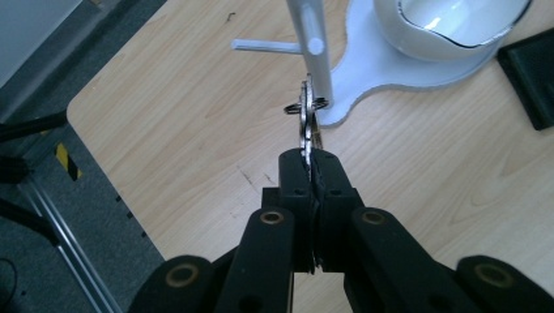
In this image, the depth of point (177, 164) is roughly 15 in.
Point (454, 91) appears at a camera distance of 12 in.
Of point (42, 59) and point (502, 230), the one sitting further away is point (42, 59).
